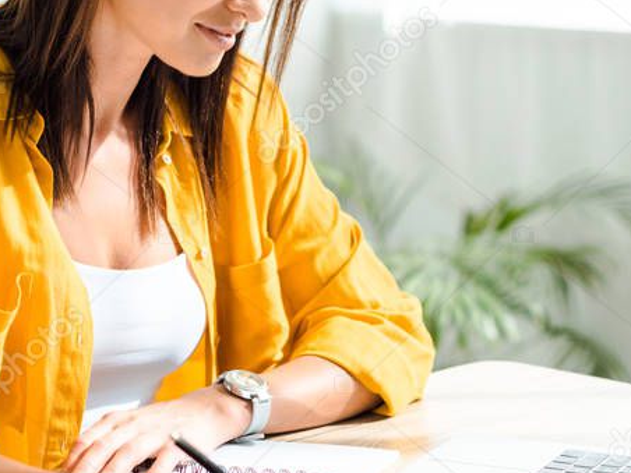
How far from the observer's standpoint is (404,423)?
5.15 feet

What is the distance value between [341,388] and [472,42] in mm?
2038

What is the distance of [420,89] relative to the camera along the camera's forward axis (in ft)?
12.0

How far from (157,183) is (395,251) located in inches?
70.1

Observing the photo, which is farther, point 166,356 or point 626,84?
point 626,84

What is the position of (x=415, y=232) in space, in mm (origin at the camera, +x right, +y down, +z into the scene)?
(250, -11, 3705)

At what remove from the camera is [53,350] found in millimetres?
1524

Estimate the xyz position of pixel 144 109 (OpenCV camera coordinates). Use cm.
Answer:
(-21, -15, 176)

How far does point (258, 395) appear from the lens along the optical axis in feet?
5.02

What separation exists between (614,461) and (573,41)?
1.98 meters

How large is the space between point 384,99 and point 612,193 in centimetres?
78

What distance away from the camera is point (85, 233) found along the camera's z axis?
5.32ft

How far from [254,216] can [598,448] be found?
0.51 m

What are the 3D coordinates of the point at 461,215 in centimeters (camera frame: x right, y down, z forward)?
(35, -5, 358)

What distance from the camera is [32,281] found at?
4.93 ft

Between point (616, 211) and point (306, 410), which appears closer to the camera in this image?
point (306, 410)

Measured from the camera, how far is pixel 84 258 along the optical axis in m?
1.60

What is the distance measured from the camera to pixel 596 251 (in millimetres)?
3233

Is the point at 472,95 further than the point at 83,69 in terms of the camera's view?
Yes

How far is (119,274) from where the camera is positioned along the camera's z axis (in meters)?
1.61
